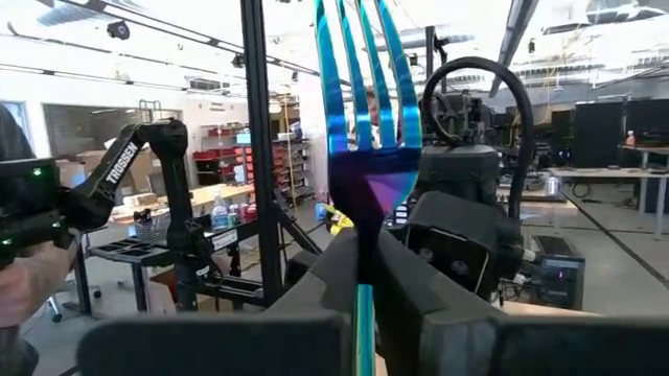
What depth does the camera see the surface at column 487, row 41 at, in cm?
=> 440.8 cm.
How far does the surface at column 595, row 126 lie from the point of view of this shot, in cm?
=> 445.4 cm.
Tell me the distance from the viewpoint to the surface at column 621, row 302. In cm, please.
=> 256.0 cm.
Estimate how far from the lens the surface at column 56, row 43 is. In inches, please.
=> 162.1 in.
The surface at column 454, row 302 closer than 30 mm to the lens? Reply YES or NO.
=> NO.
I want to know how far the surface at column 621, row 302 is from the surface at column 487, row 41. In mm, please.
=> 3342 mm.
